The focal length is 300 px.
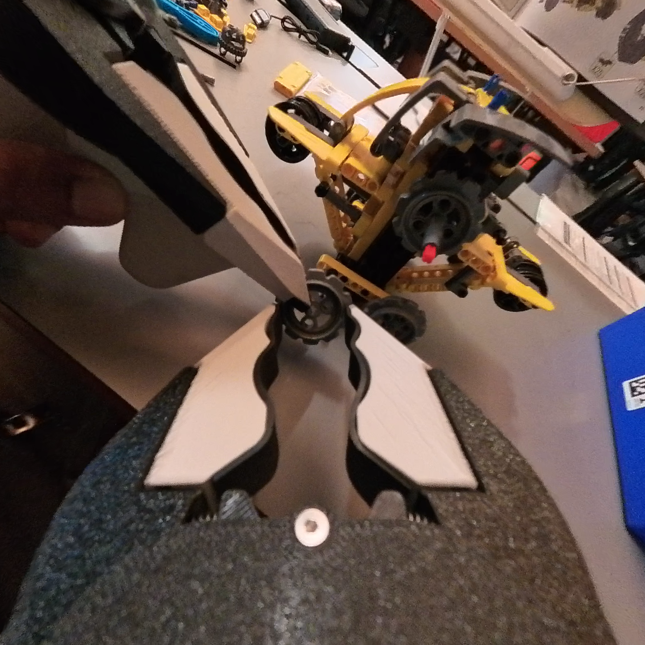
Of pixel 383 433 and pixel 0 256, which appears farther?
pixel 0 256

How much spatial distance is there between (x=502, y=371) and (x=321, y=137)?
225 millimetres

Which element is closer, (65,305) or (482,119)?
(482,119)

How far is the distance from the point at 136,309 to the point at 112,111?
0.098 meters

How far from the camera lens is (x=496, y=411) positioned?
0.223 m

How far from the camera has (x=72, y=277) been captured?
0.462 feet

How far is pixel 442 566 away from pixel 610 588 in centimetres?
24.8

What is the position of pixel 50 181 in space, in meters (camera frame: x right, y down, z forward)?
(-0.079, -0.040, 0.088)

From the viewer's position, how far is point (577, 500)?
0.211 meters

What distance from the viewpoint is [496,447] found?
0.070 metres

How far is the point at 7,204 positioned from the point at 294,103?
0.460 feet

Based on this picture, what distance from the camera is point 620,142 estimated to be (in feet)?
13.624

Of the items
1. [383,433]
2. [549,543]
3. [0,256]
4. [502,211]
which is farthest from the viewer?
[502,211]

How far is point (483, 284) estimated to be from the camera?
0.633 ft

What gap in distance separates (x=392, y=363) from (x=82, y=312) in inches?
5.43

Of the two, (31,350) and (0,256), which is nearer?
(0,256)

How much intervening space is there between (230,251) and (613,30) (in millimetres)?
478

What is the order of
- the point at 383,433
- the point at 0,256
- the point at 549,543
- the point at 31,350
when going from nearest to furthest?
the point at 549,543 < the point at 383,433 < the point at 0,256 < the point at 31,350

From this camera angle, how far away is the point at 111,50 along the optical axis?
7.5 cm

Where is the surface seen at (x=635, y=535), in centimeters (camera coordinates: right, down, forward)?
(23.1, 15.8, 21.7)

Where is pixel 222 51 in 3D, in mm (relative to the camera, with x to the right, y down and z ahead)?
(-104, -277, 322)

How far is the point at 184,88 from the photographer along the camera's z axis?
0.109 metres

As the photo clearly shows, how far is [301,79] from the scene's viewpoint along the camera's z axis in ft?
1.207
